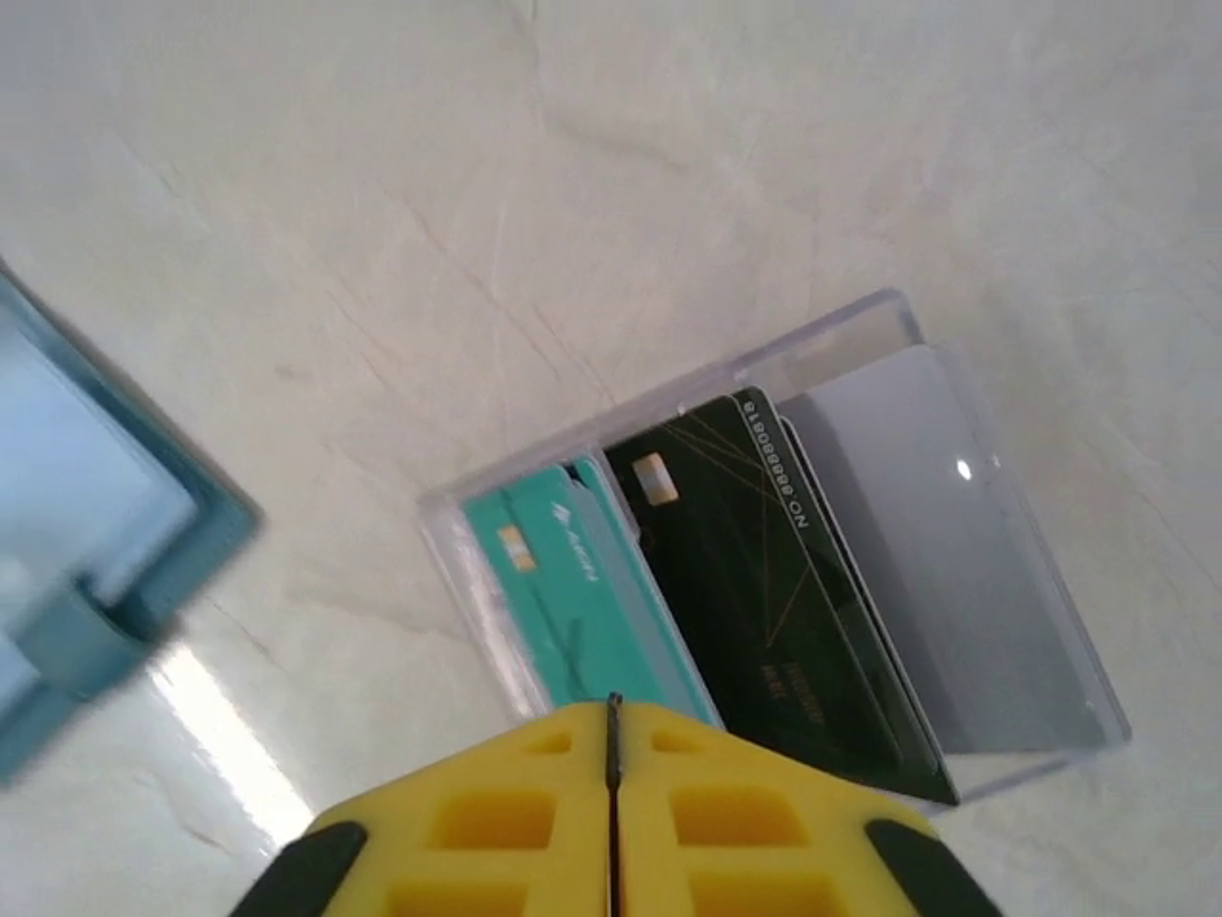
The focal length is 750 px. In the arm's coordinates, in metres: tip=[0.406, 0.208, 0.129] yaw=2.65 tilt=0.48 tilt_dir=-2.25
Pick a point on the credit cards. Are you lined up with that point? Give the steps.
Credit cards: at (764, 593)
Spot straight below the gripper: (583, 629)
Error right in the picture ≈ 0.038 m
Error up in the picture ≈ 0.007 m
Picture right, in the arm's axes = (cos(yaw), sin(yaw)) = (cos(2.65), sin(2.65)) = (-0.882, 0.472)
Picture up, in the arm's axes = (-sin(yaw), cos(yaw)) = (-0.472, -0.882)
Move = error right × picture right + error up × picture up = 0.038 × (-0.882, 0.472) + 0.007 × (-0.472, -0.882) = (-0.037, 0.012) m
Target = tip + move = (0.406, 0.208) + (-0.037, 0.012) = (0.369, 0.220) m
Distance to move = √((-0.037)² + 0.012²) = 0.039 m
Lined up (within 0.02 m)? 0.039 ≥ 0.02, so no
